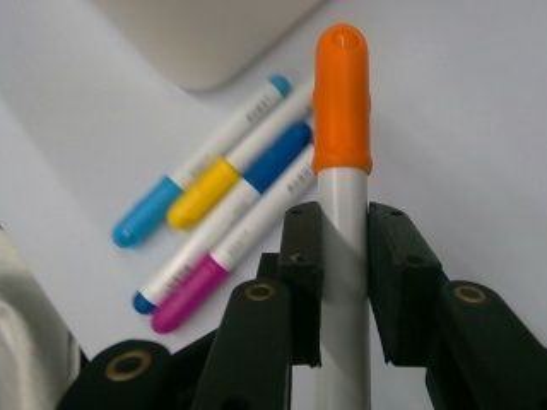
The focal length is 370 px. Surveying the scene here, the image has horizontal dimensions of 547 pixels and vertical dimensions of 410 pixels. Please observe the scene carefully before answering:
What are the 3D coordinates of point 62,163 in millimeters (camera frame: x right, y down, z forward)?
(-136, -27, 253)

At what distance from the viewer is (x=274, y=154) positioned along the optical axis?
20.6 centimetres

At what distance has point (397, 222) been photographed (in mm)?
88

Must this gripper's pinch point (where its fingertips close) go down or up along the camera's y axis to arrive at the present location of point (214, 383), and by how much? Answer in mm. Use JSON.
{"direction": "down", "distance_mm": 17}

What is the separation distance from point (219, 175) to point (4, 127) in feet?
0.566

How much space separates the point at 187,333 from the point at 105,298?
0.055 metres

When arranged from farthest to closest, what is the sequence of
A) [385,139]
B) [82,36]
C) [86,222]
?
[82,36] > [86,222] > [385,139]

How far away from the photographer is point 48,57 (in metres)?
0.283

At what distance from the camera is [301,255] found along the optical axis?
0.253ft

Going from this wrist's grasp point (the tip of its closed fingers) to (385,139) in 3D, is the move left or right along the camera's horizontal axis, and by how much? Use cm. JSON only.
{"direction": "right", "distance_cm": 4.6}

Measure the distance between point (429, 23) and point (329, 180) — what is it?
18.2cm

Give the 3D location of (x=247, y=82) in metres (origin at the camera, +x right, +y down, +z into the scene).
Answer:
(-0.016, -0.078, 0.239)

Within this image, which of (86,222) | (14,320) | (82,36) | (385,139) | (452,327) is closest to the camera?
(452,327)

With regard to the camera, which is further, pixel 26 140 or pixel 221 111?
pixel 26 140

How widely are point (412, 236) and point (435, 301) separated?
0.054 feet

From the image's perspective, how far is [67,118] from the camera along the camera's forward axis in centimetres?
26.3

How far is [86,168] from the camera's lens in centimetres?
24.8

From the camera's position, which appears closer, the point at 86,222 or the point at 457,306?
the point at 457,306

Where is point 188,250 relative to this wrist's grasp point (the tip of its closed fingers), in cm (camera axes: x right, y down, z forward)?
(-6.3, 1.7, 9.0)

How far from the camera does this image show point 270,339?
0.058 m

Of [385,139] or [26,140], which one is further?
[26,140]

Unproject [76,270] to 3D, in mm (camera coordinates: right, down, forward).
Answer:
(-115, 39, 228)

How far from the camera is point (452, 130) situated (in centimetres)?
20.1

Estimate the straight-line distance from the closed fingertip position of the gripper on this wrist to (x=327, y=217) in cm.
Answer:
1.5

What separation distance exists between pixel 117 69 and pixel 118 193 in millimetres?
93

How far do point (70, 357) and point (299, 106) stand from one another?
11.62 inches

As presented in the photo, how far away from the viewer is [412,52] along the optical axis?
22.0 cm
